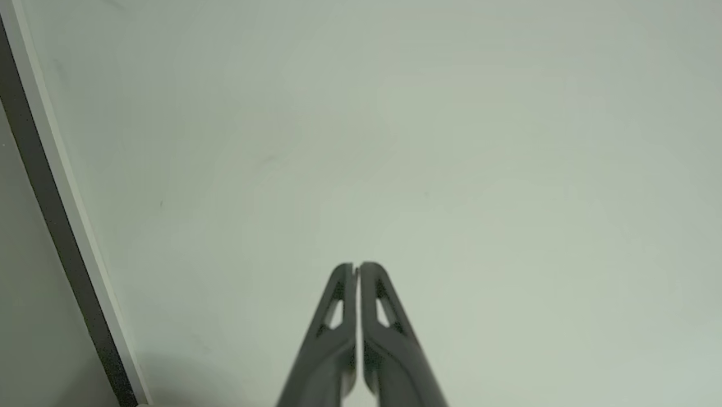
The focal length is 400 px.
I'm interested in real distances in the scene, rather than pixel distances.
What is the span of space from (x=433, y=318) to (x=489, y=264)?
0.14 meters

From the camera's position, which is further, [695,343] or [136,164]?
[695,343]

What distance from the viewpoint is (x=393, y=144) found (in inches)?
23.47

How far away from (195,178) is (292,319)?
302 mm

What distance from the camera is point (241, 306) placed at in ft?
2.32

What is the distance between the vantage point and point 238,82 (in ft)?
1.83

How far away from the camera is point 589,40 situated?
0.55 m

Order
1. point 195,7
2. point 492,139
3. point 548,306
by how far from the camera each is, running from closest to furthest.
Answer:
point 195,7
point 492,139
point 548,306

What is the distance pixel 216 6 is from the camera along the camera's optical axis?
0.52 metres

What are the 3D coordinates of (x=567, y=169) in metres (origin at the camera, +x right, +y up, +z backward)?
(0.311, 0.050, -0.617)

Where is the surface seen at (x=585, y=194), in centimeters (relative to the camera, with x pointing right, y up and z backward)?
(34.8, 1.3, -63.3)

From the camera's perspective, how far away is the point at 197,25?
52.9 cm

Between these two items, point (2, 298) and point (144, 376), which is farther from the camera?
point (144, 376)

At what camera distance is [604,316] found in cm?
72.7

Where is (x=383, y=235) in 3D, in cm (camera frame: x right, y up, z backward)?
(3.8, -5.3, -65.6)

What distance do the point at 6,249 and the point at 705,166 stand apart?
1045 millimetres

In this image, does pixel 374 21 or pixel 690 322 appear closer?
pixel 374 21

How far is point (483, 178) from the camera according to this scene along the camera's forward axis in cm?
62.0

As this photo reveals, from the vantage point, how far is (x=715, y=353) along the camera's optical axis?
0.77 m

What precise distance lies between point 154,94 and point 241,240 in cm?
25.0

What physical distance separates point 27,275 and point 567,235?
85.9cm

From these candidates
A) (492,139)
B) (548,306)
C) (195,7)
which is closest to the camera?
(195,7)

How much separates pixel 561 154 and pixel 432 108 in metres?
0.21
